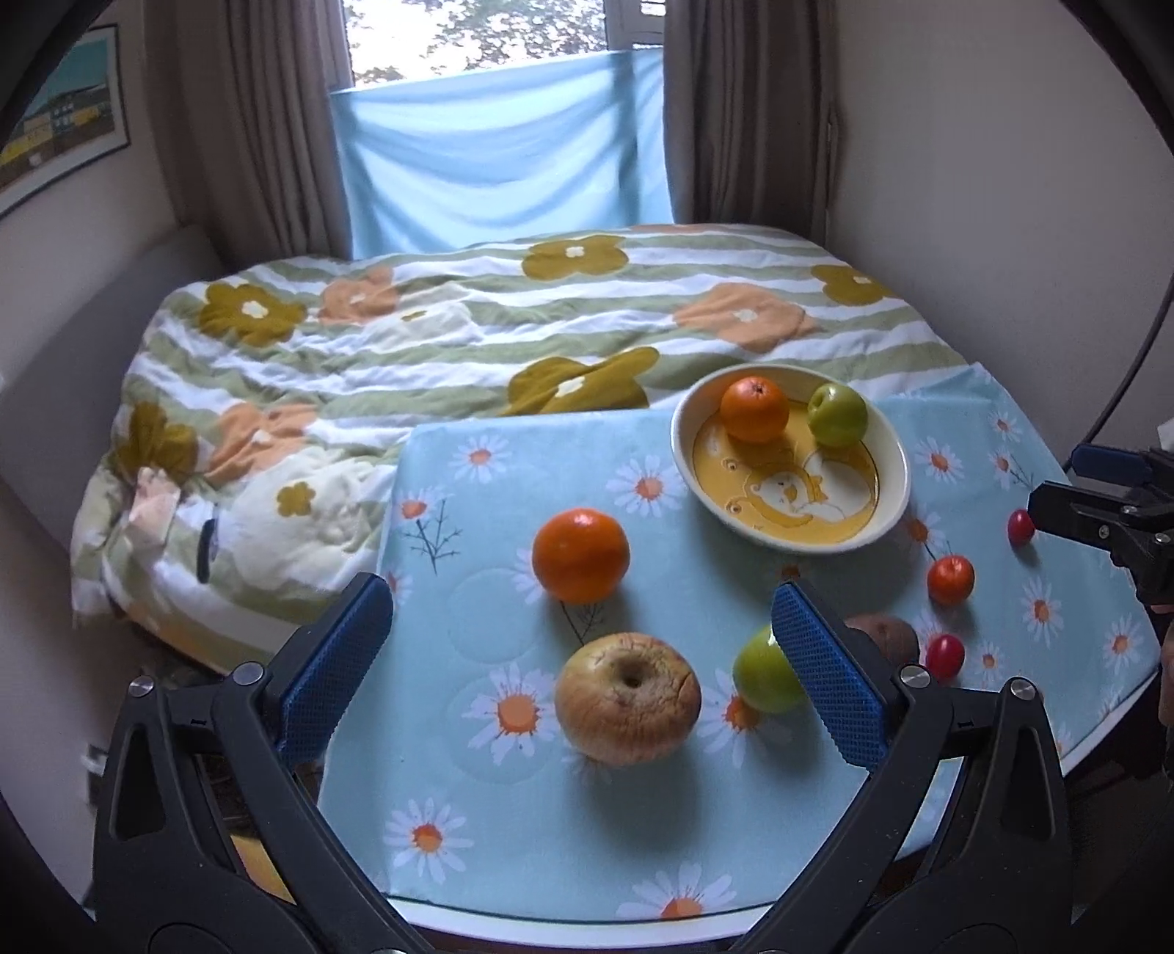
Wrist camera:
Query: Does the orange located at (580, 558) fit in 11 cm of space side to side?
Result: Yes.
